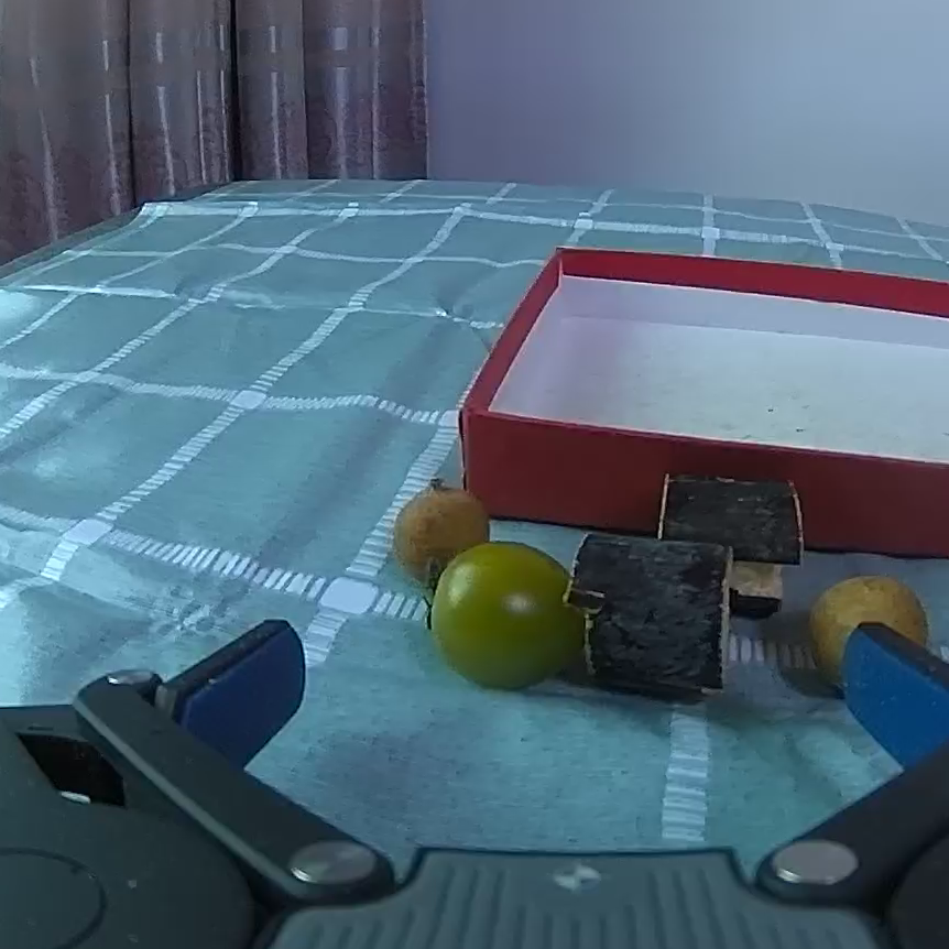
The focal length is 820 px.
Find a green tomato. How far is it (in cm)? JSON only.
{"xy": [503, 628], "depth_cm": 16.4}
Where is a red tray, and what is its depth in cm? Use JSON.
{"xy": [931, 420], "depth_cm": 30.4}
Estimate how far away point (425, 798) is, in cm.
14.1
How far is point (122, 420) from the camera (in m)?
0.281
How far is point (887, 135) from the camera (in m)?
1.058
